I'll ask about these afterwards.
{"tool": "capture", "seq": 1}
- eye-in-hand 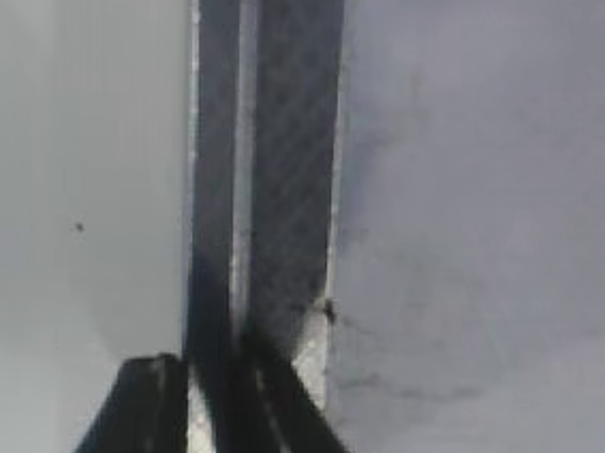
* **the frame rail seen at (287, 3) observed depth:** 4.8 inches.
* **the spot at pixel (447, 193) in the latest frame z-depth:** 5.3 inches.
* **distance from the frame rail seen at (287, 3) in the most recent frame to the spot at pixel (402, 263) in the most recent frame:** 1.5 inches.
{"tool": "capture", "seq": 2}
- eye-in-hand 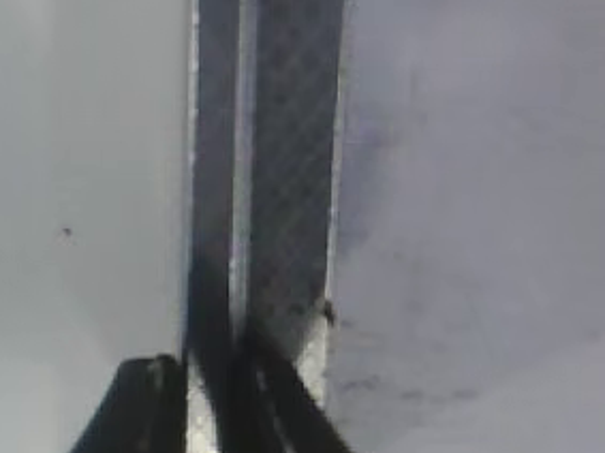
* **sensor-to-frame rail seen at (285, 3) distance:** 4.8 inches.
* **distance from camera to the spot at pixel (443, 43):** 5.0 inches.
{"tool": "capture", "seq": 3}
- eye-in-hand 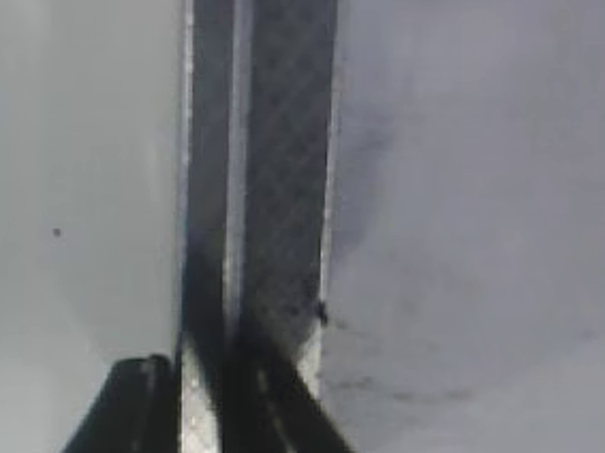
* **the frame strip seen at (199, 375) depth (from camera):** 5.1 inches.
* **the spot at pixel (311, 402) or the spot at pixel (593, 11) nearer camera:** The spot at pixel (311, 402).
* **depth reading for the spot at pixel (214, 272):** 5.0 inches.
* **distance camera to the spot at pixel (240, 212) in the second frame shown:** 5.2 inches.
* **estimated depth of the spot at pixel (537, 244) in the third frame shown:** 5.5 inches.
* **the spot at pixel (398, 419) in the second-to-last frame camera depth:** 5.7 inches.
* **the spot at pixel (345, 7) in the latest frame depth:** 4.7 inches.
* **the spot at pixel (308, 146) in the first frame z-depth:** 5.1 inches.
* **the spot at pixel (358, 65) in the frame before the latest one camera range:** 5.0 inches.
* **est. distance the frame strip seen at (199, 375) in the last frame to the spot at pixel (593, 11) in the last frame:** 2.5 inches.
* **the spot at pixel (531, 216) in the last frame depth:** 5.4 inches.
